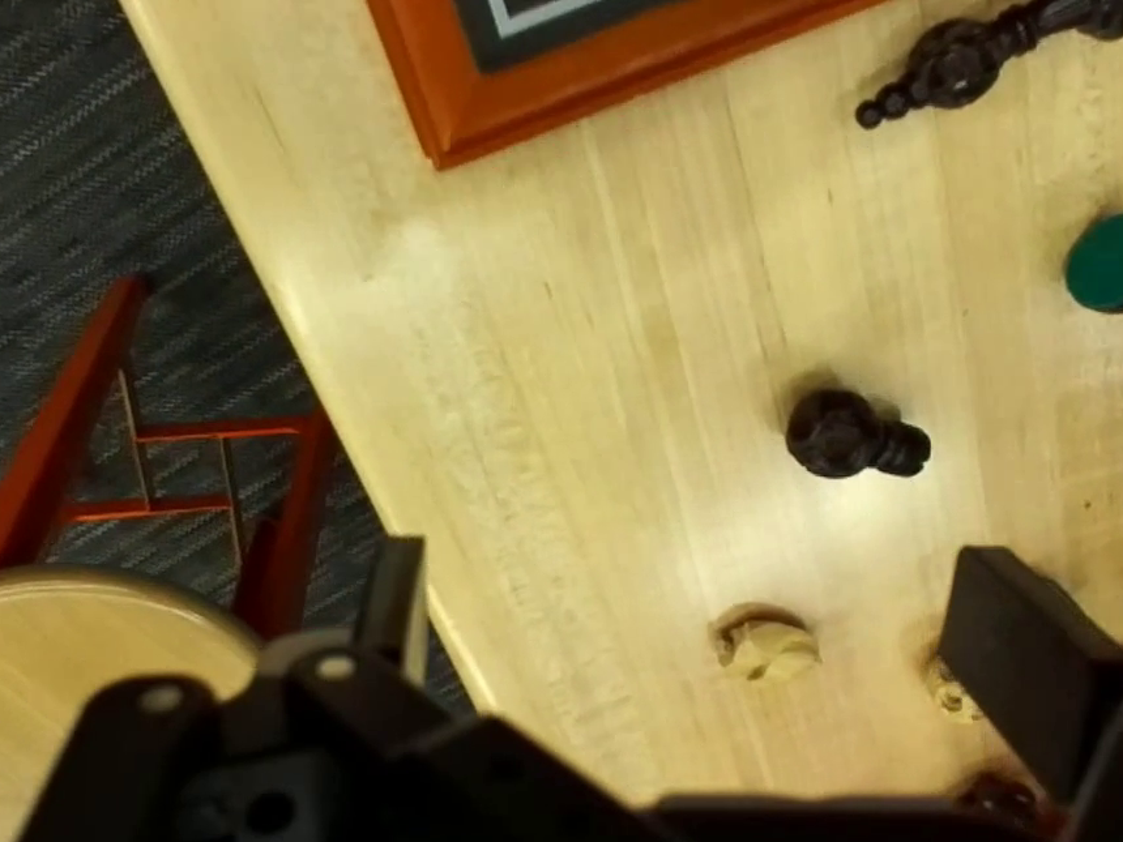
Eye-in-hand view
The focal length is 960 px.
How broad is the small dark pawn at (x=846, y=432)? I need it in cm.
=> 2.3
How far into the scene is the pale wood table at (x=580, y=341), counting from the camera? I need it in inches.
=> 10.7
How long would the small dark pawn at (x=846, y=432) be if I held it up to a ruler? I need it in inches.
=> 1.6
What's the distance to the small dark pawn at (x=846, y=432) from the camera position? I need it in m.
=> 0.270
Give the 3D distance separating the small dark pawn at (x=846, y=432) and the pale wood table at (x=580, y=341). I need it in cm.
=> 7.9
